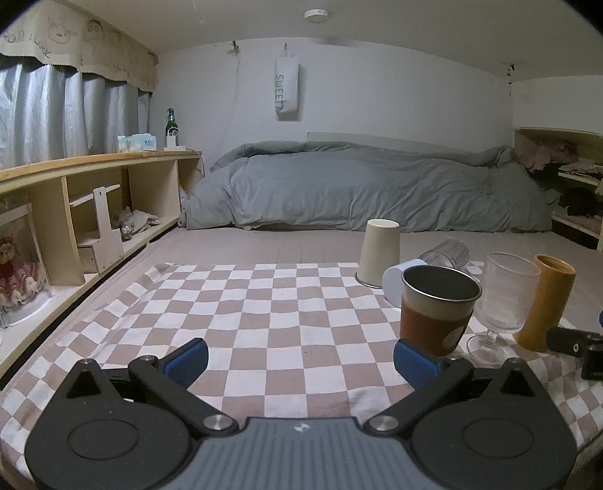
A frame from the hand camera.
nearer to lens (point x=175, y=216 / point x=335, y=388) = Point x=335, y=388
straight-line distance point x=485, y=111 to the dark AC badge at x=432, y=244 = Not in the image
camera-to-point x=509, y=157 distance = 125.8 centimeters
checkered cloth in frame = 1
